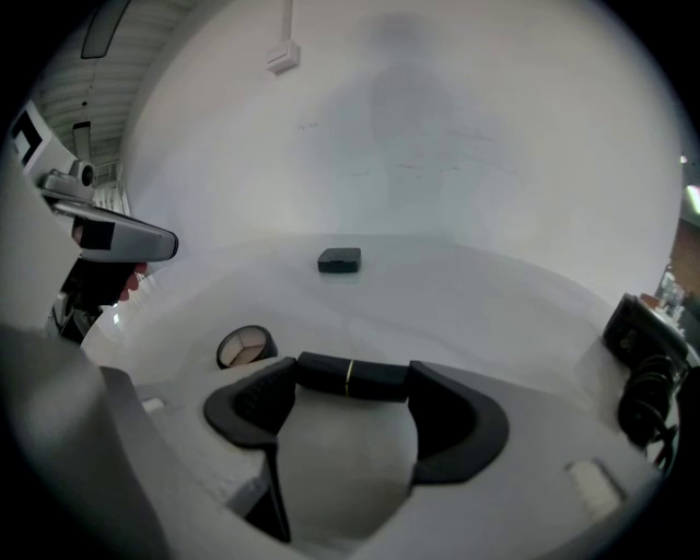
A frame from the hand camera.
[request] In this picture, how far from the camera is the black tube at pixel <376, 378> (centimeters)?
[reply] Approx. 8.9 centimeters
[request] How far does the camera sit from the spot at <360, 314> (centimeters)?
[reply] Approx. 17.8 centimeters
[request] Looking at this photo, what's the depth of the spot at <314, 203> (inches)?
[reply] Approx. 17.9 inches
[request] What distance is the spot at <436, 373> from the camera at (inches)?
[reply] Approx. 2.7 inches
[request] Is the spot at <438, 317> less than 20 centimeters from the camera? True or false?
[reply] True
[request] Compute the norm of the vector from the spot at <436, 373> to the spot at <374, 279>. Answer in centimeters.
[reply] Approx. 17.9 centimeters
